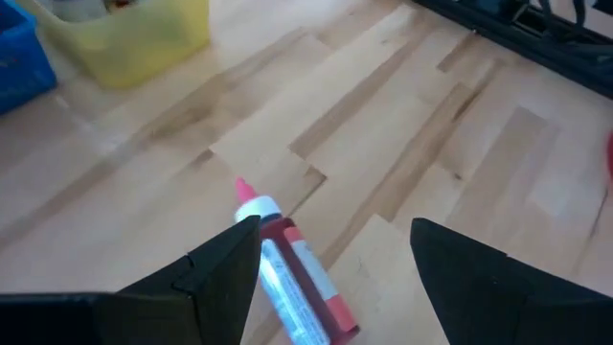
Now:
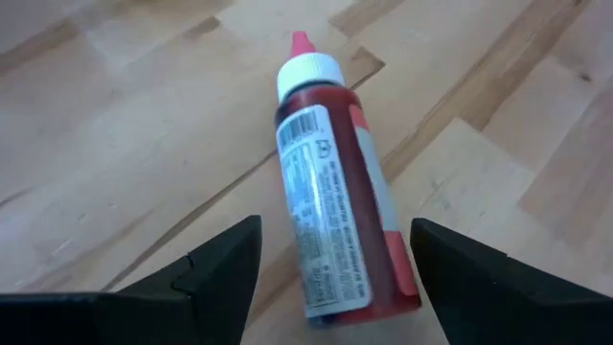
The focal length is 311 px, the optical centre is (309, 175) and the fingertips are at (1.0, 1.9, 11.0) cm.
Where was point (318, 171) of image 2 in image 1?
[278, 279]
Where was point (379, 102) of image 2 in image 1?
[324, 206]
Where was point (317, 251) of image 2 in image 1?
[294, 327]
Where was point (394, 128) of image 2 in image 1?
[333, 225]
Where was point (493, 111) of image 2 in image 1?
[399, 207]
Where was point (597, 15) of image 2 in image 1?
[466, 129]
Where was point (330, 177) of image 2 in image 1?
[286, 282]
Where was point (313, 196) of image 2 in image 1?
[280, 295]
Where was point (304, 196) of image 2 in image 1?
[274, 295]
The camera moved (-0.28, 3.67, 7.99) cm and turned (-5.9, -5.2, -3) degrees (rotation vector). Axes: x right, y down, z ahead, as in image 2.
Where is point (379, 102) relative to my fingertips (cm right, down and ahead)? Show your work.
In image 1: (324, 206)
Lens distortion: small
With the camera's turn undone = (324, 206) rotated by (5.9, 5.2, 3) degrees = (352, 175)
Disparity in y = 175 - 102 = 73 px
Pixels from centre = 175 - 175 = 0 px
Depth = (focal length × move down - pixels from centre × move ahead) / disparity = (311 × 3.67 - 0 × 7.99) / 73 = (1141.37 - 0) / 73 = 1141.37 / 73 = 15.6 cm
Right of the camera = (x - centre x) × depth / focal length = (379 - 309) × 15.6 / 311 = 3.5 cm
Down from the camera = (y - centre y) × depth / focal length = (102 - 175) × 15.6 / 311 = -3.7 cm
Offset = (right, down, depth) - fingertips = (3.5, -3.7, 15.6) - (1.0, 1.9, 11.0) = (2.5, -5.6, 4.6) cm
Between the fingers? no
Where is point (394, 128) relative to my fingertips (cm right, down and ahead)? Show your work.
In image 1: (333, 225)
Lens distortion: small
With the camera's turn undone = (333, 225) rotated by (5.9, 5.2, 3) degrees = (359, 195)
Disparity in y = 195 - 128 = 67 px
Pixels from centre = 195 - 175 = 20 px
Depth = (focal length × move down - pixels from centre × move ahead) / disparity = (311 × 3.67 - 20 × 7.99) / 67 = (1141.37 - 159.8) / 67 = 981.57 / 67 = 14.7 cm
Right of the camera = (x - centre x) × depth / focal length = (394 - 309) × 14.7 / 311 = 4.0 cm
Down from the camera = (y - centre y) × depth / focal length = (128 - 175) × 14.7 / 311 = -2.2 cm
Offset = (right, down, depth) - fingertips = (4.0, -2.2, 14.7) - (1.0, 1.9, 11.0) = (3.0, -4.1, 3.7) cm
Between the fingers? no
